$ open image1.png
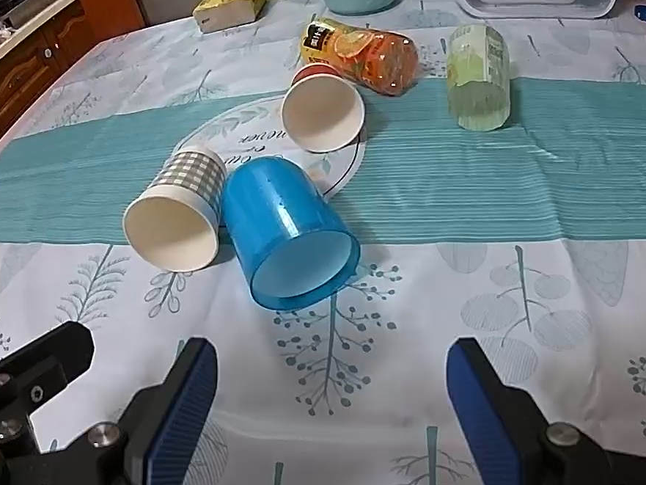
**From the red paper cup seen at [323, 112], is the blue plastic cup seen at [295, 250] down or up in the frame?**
down

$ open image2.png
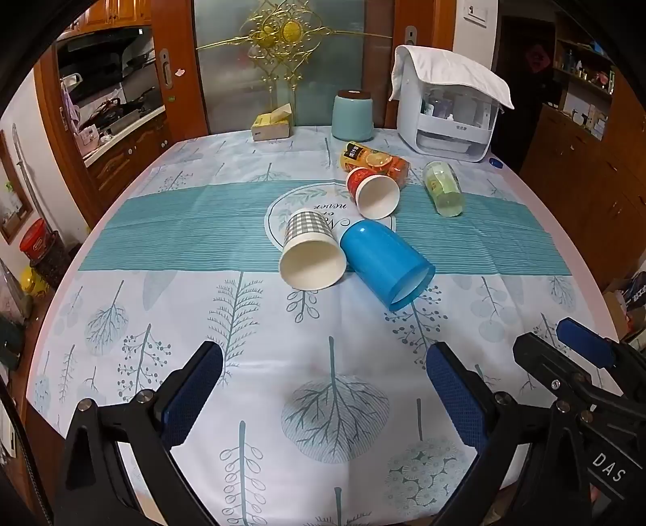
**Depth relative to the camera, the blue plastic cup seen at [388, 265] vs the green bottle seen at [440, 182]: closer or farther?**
closer

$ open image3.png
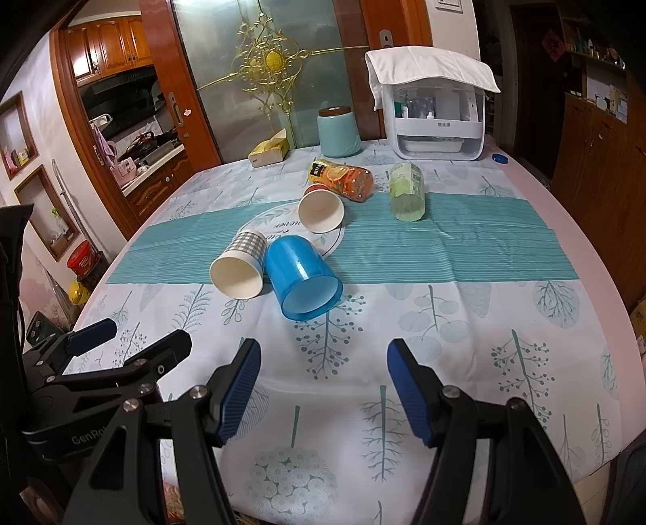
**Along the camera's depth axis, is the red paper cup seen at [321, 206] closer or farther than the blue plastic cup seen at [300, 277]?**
farther

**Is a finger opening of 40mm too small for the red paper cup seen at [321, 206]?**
yes

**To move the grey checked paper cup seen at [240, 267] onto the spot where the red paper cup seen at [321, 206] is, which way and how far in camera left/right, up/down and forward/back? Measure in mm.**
103mm to the right; 96mm up; 70mm forward

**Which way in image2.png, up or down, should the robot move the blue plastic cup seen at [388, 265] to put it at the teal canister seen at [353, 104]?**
up

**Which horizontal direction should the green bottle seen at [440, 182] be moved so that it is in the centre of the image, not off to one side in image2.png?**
left

